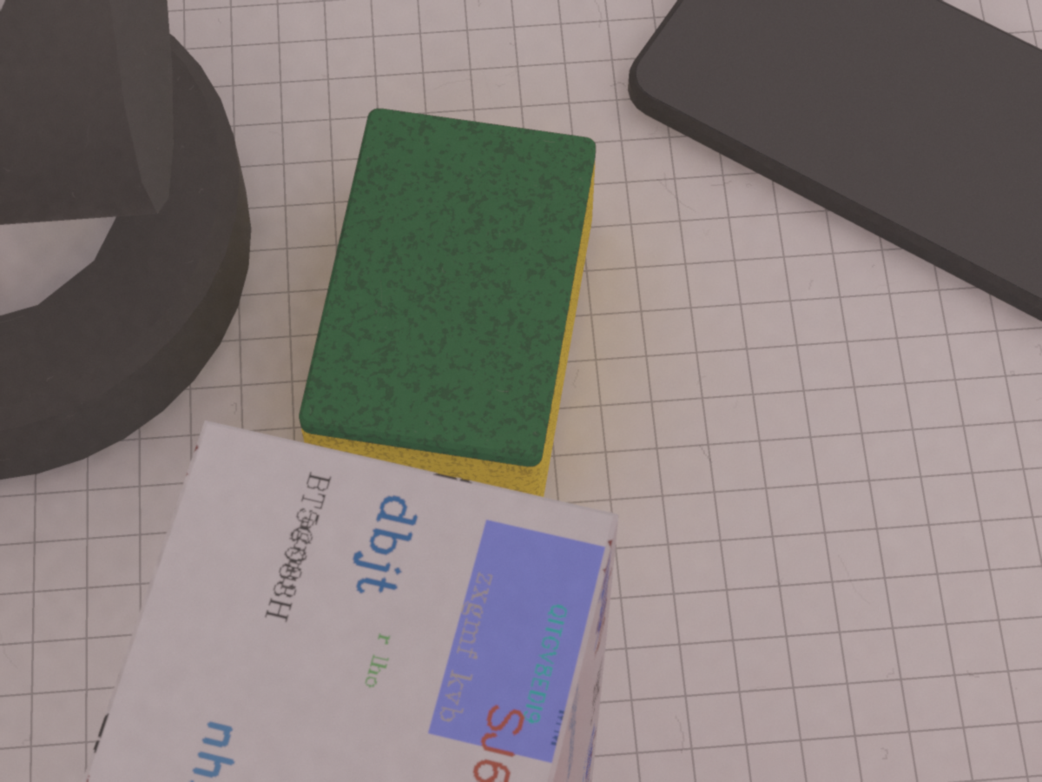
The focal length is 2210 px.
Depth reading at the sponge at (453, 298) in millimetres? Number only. 523
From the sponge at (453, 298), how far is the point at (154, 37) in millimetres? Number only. 92
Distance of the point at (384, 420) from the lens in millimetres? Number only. 509
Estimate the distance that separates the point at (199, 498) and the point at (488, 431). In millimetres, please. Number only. 163
